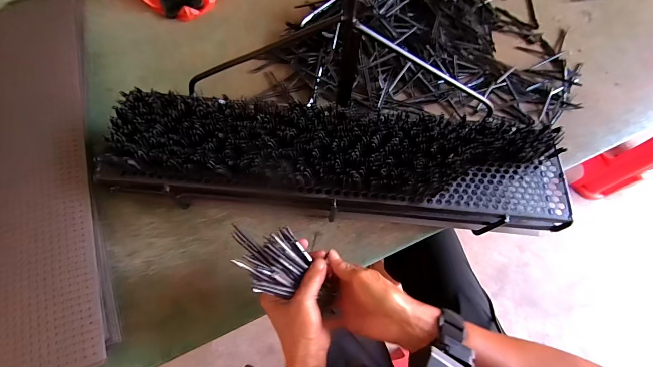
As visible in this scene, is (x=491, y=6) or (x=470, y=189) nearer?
(x=470, y=189)

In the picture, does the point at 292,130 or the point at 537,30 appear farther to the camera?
the point at 537,30

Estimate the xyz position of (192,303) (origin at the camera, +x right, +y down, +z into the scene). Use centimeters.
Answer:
(-17.9, 15.9, 42.5)

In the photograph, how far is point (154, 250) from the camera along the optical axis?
0.440 meters

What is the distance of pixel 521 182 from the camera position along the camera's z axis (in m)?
0.428

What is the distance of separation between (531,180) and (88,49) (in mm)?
755

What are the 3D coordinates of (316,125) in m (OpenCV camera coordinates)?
(-0.012, -0.075, 0.408)

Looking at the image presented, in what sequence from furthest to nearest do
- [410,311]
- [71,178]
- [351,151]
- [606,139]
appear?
[606,139]
[71,178]
[351,151]
[410,311]

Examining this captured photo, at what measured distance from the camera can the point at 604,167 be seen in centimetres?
101.2

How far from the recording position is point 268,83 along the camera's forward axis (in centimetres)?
57.4

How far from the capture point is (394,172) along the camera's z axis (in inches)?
15.16

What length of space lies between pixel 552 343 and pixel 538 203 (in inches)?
32.30

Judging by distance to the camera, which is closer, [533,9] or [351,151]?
[351,151]

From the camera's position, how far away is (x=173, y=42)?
0.604 meters

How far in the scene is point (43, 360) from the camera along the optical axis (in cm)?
35.3

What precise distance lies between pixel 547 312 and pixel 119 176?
114.9 centimetres

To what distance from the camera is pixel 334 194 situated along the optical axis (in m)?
0.411

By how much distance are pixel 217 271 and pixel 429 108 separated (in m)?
0.425

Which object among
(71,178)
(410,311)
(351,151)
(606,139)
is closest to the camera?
(410,311)

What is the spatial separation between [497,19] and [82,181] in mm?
771

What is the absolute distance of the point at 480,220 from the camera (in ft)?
1.411

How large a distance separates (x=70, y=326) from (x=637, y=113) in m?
0.913

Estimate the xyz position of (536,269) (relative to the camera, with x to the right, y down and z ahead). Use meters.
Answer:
(0.664, 0.274, 1.010)
